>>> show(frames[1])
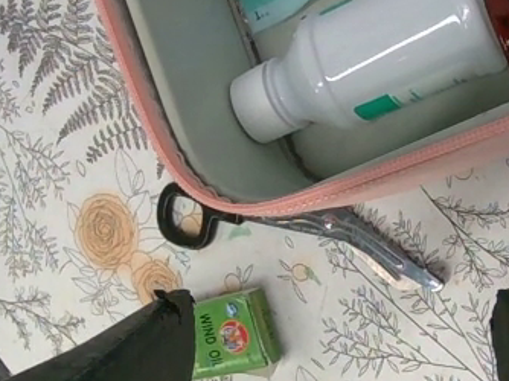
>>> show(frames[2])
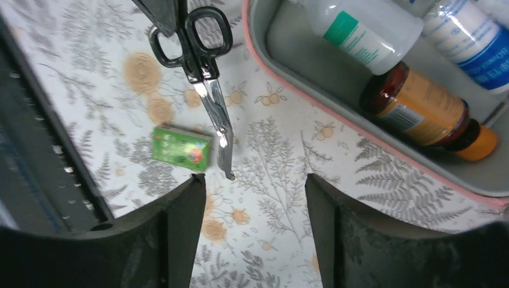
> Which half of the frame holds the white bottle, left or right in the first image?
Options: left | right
right
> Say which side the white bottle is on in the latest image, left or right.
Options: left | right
right
